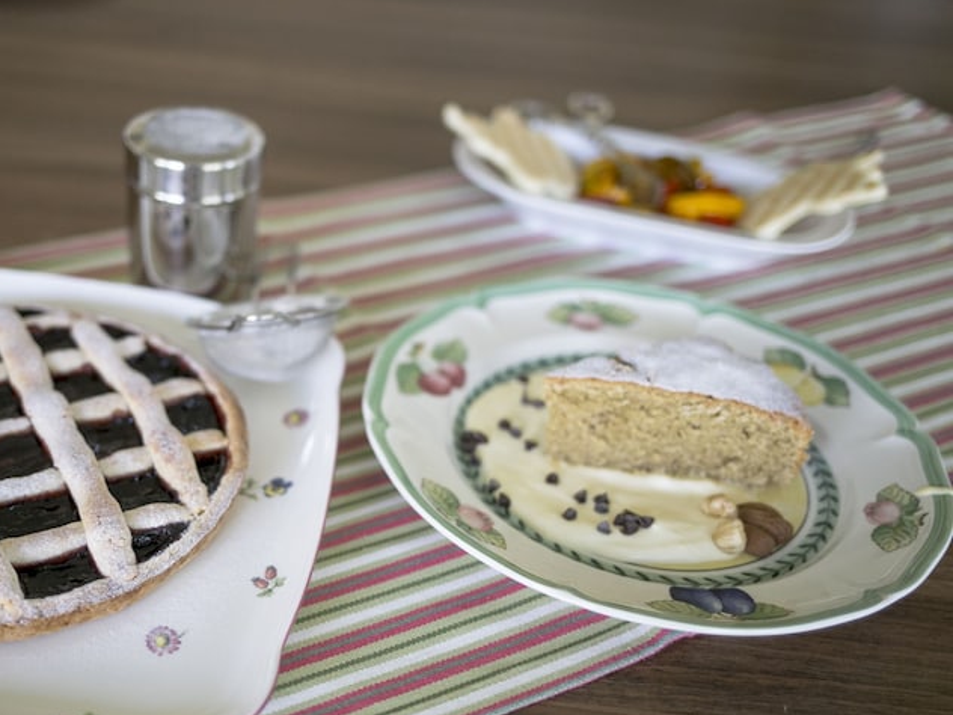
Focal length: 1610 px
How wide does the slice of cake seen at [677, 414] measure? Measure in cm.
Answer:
Maybe 6.6 centimeters.
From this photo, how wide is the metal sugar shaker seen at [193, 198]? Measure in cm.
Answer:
That'd be about 6.8 centimeters.
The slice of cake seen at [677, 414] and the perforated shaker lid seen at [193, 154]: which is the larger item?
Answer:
The slice of cake wins.
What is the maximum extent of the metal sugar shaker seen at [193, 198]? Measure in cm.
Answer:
It measures roughly 9.8 centimeters.
